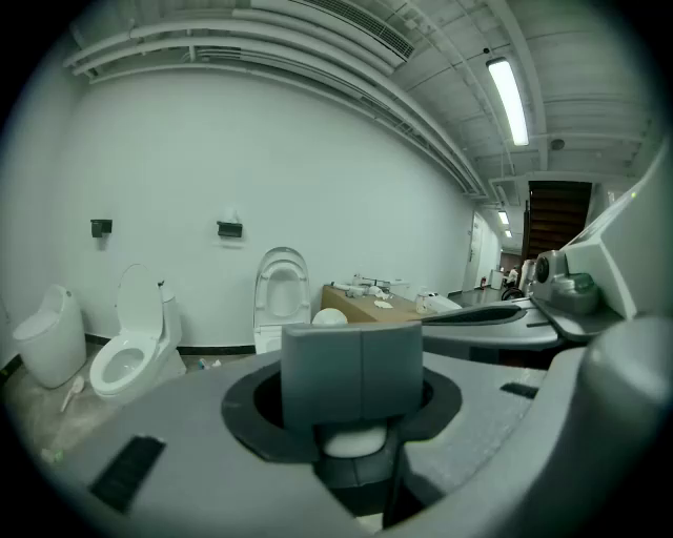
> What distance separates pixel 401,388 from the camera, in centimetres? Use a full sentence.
The z-distance from the camera to pixel 401,388 is 6.1 centimetres.
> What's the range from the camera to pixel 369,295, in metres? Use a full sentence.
From where the picture was taken, pixel 369,295 is about 1.354 metres away.
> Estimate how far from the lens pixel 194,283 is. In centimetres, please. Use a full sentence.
The z-distance from the camera to pixel 194,283 is 96.1 centimetres.
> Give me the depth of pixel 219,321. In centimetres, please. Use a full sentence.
The camera sees pixel 219,321 at a depth of 109.0 centimetres.
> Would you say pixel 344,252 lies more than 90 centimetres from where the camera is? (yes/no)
yes
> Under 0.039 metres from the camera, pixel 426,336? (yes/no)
no
